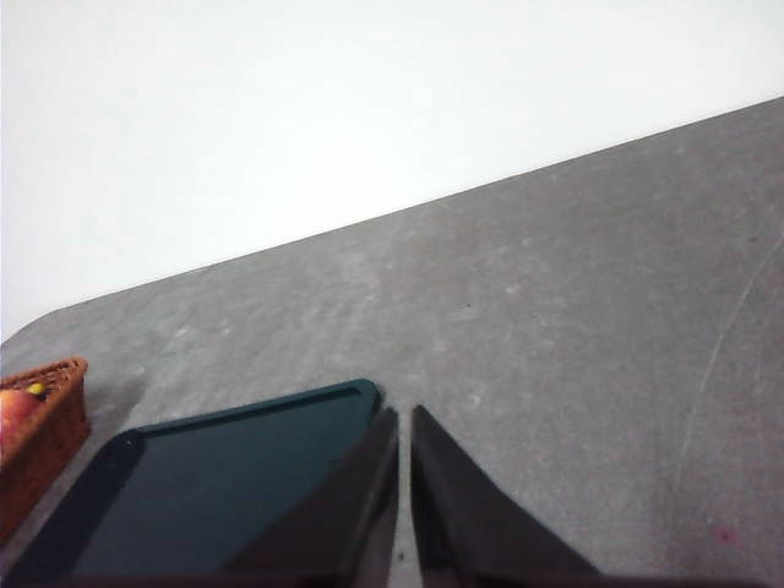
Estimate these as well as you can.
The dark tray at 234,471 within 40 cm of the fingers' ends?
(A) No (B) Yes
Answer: (B)
